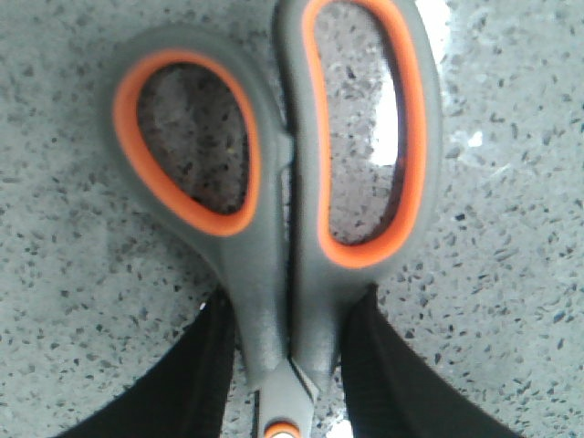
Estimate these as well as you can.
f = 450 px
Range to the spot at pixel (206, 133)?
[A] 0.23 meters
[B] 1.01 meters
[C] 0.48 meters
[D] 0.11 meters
[D] 0.11 meters
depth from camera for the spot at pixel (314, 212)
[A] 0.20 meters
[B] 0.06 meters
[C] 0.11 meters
[C] 0.11 meters
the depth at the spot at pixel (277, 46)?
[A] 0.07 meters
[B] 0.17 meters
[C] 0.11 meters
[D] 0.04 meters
[C] 0.11 meters
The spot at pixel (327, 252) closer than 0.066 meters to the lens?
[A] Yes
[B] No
[B] No
